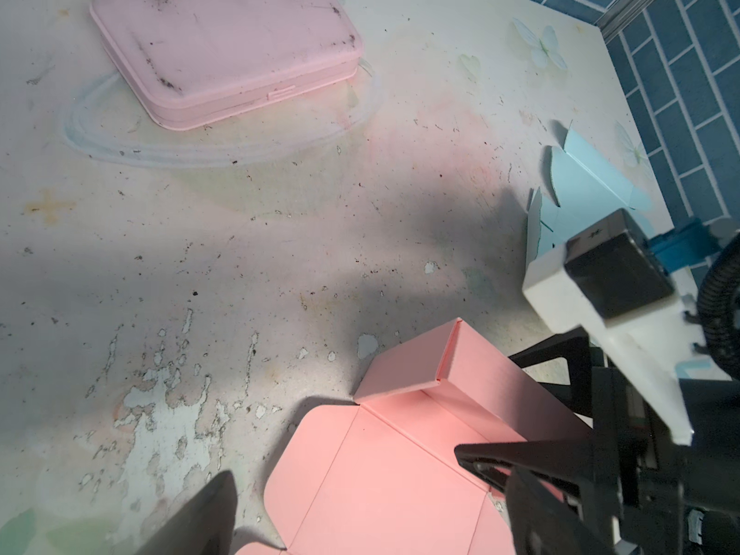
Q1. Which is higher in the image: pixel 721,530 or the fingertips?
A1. the fingertips

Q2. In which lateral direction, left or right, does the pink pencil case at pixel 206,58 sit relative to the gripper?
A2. left

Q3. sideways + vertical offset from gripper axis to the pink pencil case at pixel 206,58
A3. 0.118 metres to the left and 0.136 metres up

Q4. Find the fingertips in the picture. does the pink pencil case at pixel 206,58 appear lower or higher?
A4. higher

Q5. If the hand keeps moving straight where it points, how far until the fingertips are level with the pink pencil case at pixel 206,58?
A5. around 0.225 metres

